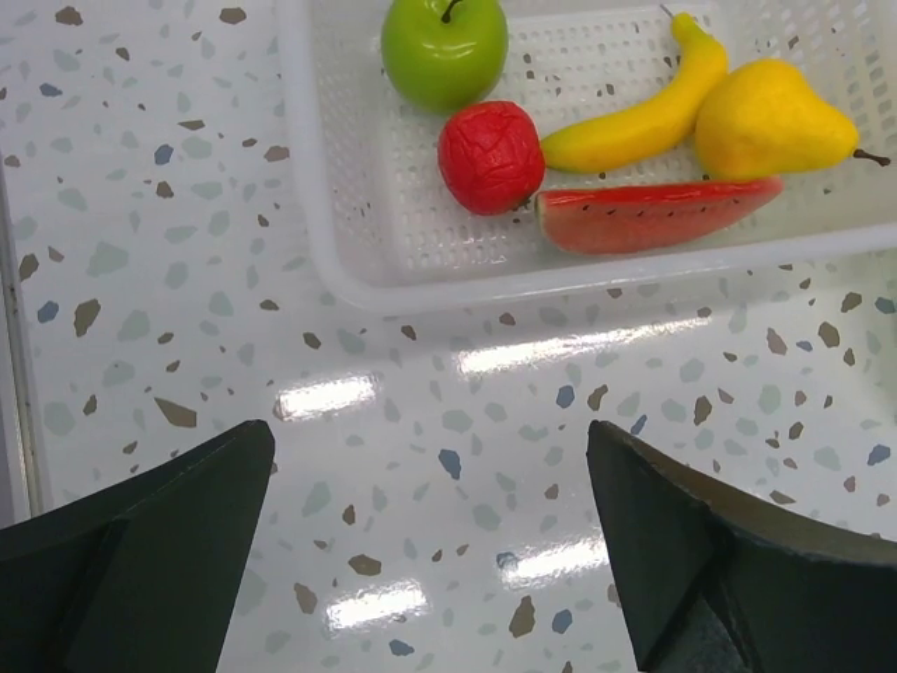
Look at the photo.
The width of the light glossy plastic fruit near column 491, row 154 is 0.06 meters.
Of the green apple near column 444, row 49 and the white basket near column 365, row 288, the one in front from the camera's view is the white basket.
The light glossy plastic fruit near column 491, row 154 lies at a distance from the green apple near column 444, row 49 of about 0.07 meters.
